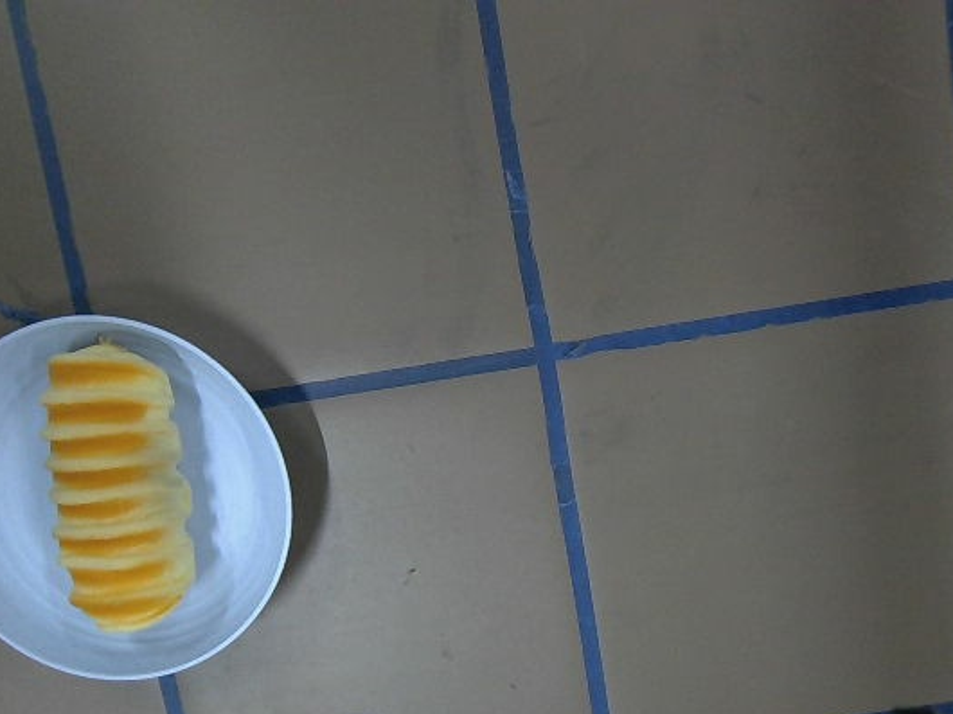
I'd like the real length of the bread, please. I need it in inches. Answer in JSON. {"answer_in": 6.0}
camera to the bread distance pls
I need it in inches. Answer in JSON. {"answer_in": 16.8}
